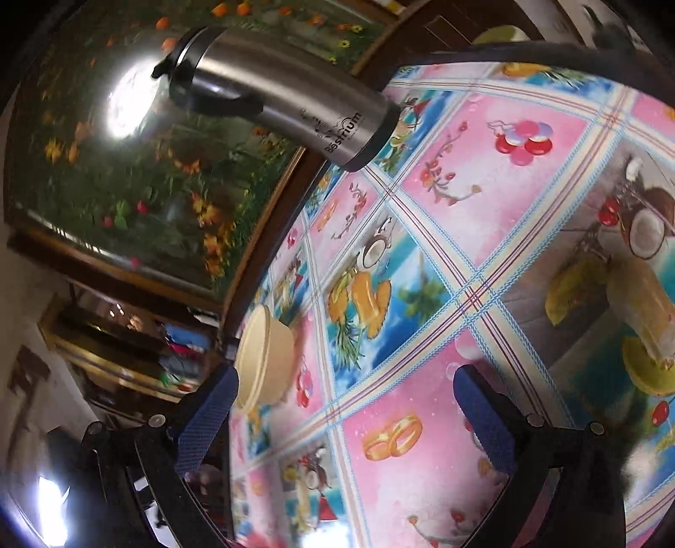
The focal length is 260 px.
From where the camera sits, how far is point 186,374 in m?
1.614

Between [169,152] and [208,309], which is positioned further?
[208,309]

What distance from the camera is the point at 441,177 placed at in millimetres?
178

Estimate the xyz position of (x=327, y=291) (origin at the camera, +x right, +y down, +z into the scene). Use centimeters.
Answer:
(-1.9, 0.2, 28.3)

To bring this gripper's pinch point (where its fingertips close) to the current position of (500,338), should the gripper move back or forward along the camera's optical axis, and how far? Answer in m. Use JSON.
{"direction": "back", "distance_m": 0.022}

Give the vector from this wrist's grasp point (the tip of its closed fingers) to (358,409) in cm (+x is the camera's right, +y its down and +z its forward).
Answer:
(0.9, 5.1, 4.8)

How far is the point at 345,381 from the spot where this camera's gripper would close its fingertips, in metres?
0.081

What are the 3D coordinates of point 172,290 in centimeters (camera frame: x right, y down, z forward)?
(-102.1, -0.1, 130.3)

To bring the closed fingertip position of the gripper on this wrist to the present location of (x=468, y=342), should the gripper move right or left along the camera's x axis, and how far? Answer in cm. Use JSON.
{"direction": "right", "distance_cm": 6.3}

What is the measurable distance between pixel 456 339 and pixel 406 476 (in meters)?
0.086

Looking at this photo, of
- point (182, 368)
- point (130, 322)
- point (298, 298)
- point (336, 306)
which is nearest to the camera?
point (336, 306)

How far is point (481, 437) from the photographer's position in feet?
0.252

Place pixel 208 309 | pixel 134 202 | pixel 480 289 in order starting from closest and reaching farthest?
pixel 480 289, pixel 134 202, pixel 208 309

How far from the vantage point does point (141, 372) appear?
1.635 m

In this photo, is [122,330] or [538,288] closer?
[538,288]

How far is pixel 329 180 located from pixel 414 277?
0.998 ft

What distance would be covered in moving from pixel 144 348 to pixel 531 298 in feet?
8.478

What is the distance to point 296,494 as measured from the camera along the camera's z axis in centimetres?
20.1

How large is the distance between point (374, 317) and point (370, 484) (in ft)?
0.410

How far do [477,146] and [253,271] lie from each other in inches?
51.18

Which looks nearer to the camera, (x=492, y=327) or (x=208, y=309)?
(x=492, y=327)

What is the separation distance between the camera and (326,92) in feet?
0.772

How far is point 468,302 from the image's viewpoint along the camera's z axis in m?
0.131

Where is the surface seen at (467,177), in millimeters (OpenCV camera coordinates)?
(86, -79, 155)

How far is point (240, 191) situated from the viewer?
1122 millimetres

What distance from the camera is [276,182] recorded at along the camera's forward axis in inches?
44.05

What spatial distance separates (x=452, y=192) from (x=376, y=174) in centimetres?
13.2
